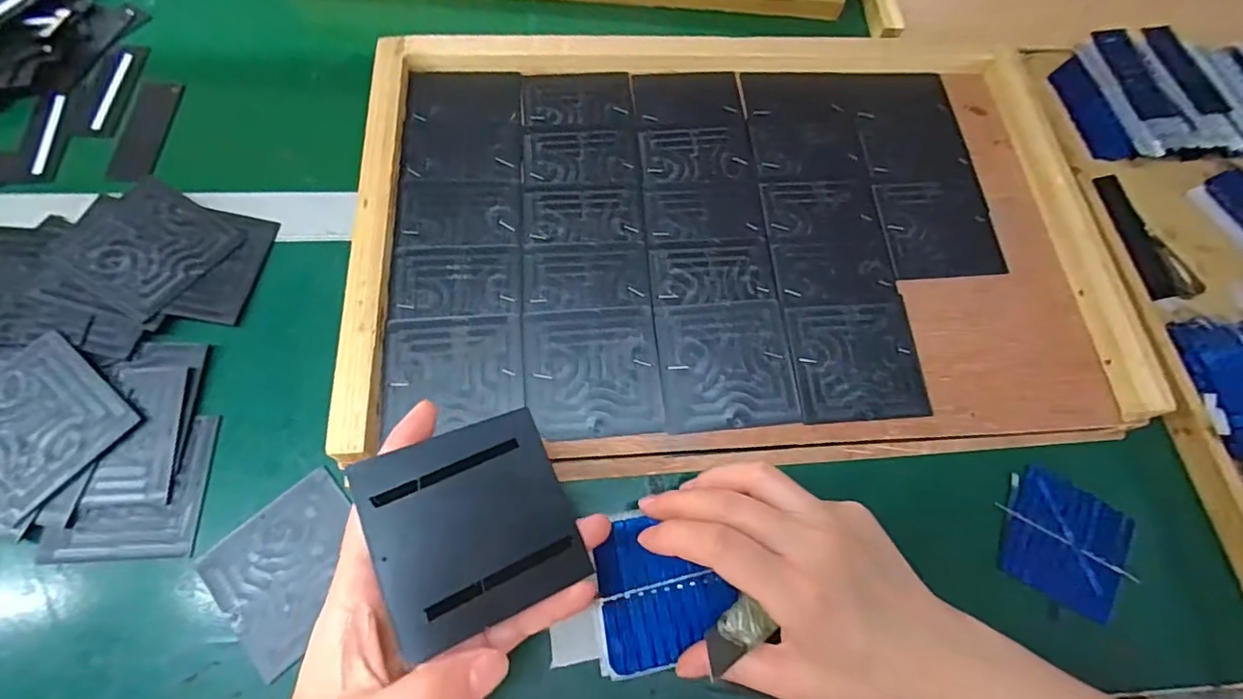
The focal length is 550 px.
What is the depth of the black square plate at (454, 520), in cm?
23.4
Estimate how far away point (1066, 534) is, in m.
0.330
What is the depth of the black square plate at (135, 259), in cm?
35.7
